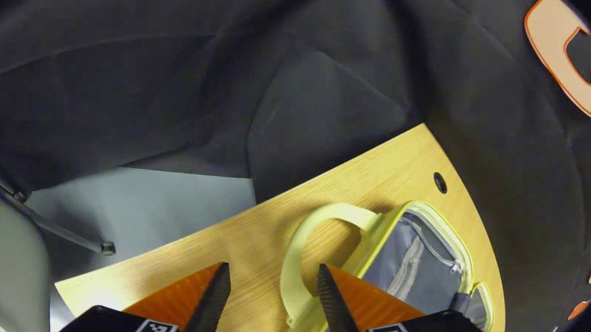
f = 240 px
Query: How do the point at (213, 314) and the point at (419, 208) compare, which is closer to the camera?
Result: point at (213, 314)
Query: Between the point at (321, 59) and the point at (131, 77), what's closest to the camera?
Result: point at (131, 77)
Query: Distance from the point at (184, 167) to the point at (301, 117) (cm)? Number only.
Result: 59.0
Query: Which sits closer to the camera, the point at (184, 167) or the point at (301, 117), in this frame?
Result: point at (301, 117)
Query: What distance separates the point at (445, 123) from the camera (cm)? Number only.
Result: 57.9
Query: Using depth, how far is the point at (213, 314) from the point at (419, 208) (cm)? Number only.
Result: 33.6
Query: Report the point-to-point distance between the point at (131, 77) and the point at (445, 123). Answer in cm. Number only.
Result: 88.0
